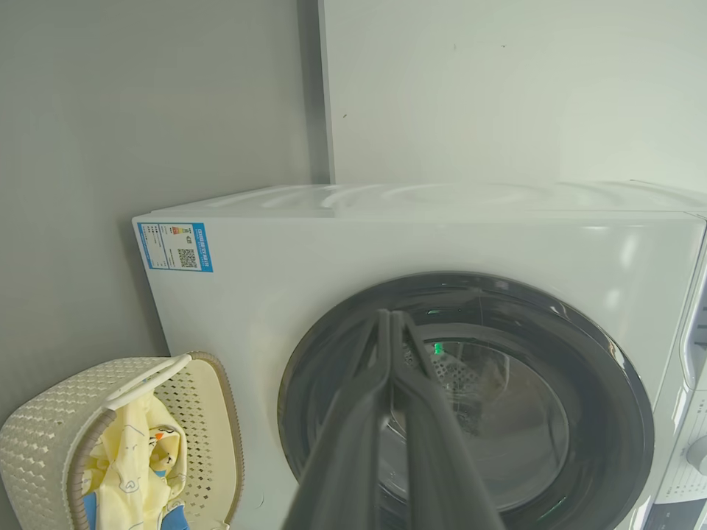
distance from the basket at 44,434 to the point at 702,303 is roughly 61.6 cm
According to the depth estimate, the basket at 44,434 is 31.4 cm from the camera.
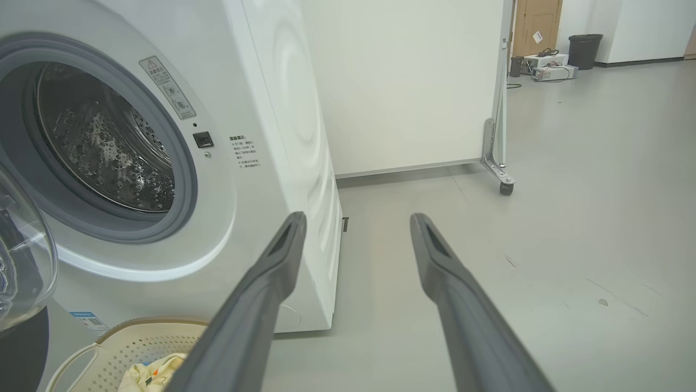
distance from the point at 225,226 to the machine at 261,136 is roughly 17.8 cm
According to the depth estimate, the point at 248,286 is 7.6 cm from the camera.
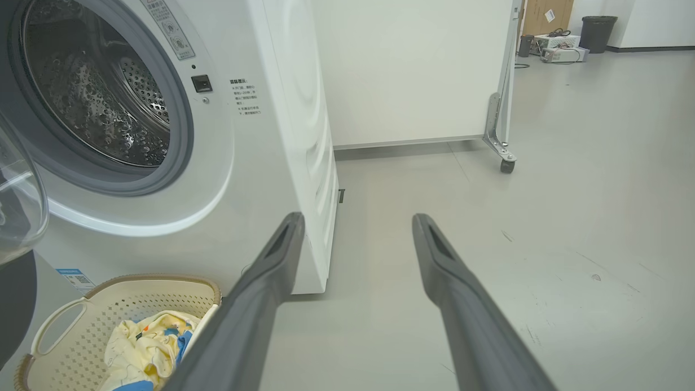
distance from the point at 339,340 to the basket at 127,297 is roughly 43.3 cm
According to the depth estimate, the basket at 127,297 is 53.4 cm from the camera.
